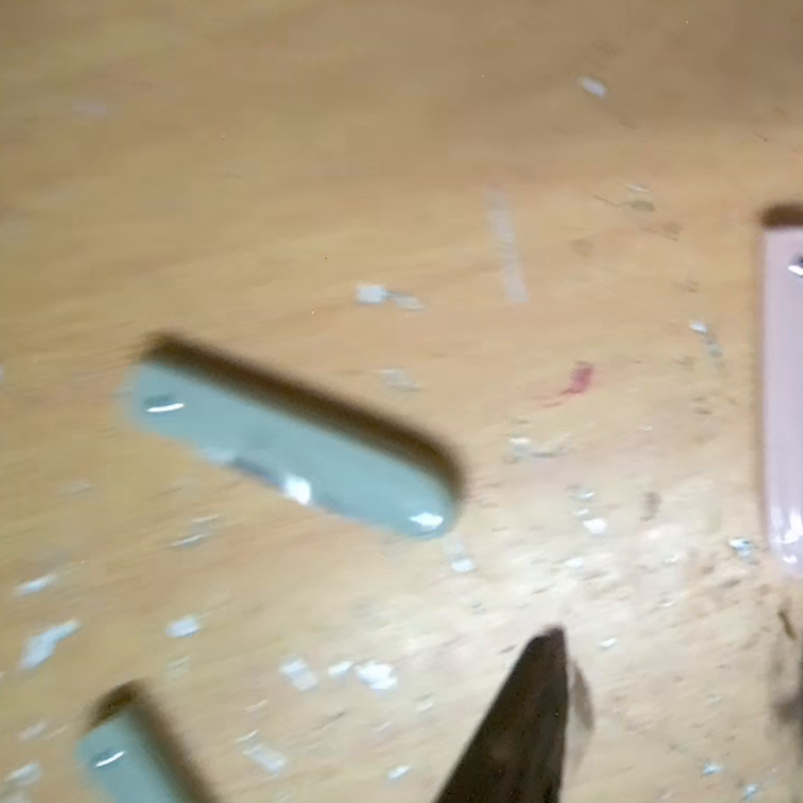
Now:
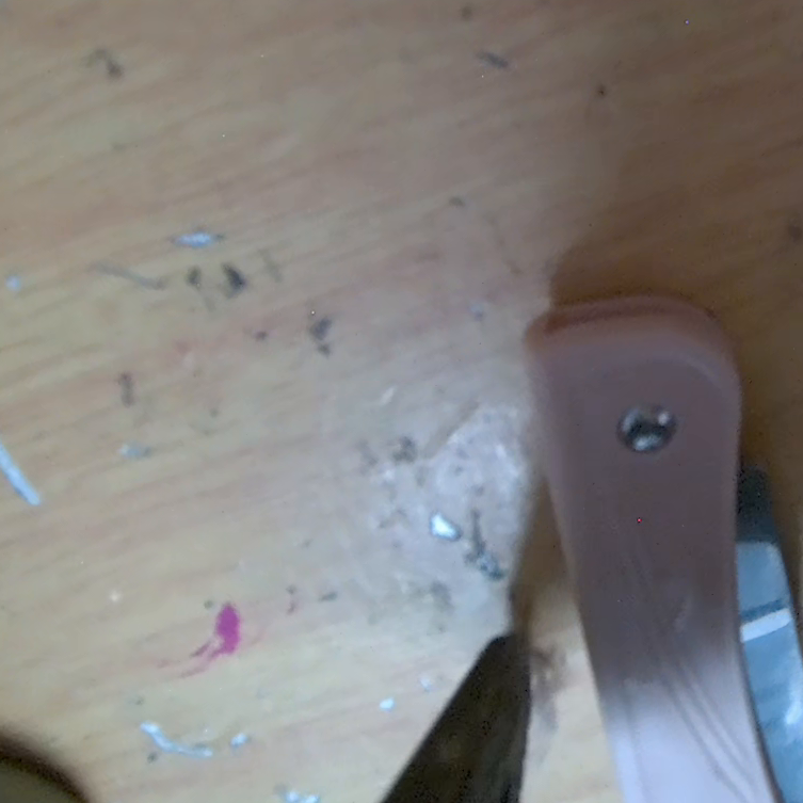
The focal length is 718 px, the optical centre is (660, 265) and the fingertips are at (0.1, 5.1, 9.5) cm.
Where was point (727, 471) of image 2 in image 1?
out of view
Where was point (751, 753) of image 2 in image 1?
out of view
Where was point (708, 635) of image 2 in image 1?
out of view
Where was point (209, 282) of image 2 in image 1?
[637, 206]
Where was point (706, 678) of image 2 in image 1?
out of view
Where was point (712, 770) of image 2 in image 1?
out of view
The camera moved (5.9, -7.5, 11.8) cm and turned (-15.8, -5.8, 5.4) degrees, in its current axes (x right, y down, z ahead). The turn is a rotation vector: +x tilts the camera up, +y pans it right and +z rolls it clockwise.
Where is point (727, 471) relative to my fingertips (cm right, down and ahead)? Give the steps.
In image 1: out of view, so can't triangulate
Depth ≈ 7.5 cm
Right of the camera ≈ 0.7 cm
Down from the camera ≈ 2.0 cm
Offset = (right, down, depth) − fingertips = (0.7, 2.0, 7.5) − (0.1, 5.1, 9.5) = (0.6, -3.1, -2.0) cm
Between the fingers? no
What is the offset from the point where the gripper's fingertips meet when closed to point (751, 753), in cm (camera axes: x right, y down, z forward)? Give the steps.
In image 1: out of view, so can't triangulate
Depth ≈ 9.0 cm
Right of the camera ≈ 1.1 cm
Down from the camera ≈ 5.7 cm
Offset = (right, down, depth) − fingertips = (1.1, 5.7, 9.0) − (0.1, 5.1, 9.5) = (1.0, 0.6, -0.5) cm
Between the fingers? yes
